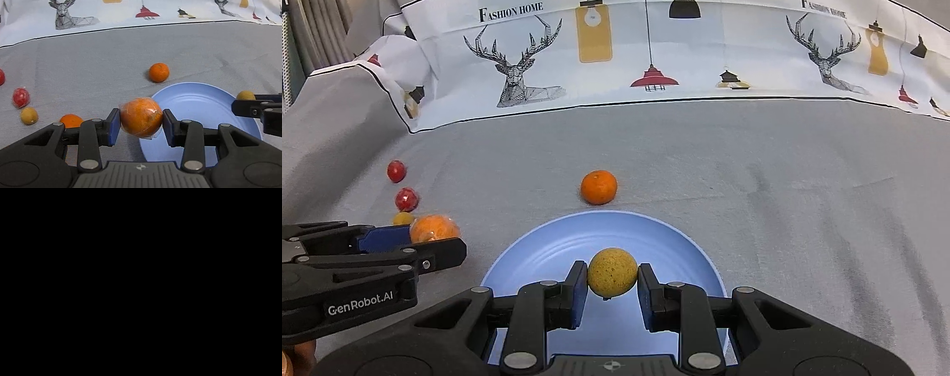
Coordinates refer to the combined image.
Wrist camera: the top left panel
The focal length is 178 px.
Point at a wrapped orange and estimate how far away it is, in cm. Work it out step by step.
Location: (141, 117)
Opposite edges: (141, 97), (141, 138)
Span in pixels = 138 - 97 = 41 px
Physical span ~ 3.5 cm
Depth = focal length * physical span / span in pixels = 178 * 3.5 / 41 = 15.2 cm
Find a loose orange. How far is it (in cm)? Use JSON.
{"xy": [70, 120], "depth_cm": 21.4}
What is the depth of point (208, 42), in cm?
46.8
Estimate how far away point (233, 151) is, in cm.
6.5
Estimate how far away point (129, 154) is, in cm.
22.0
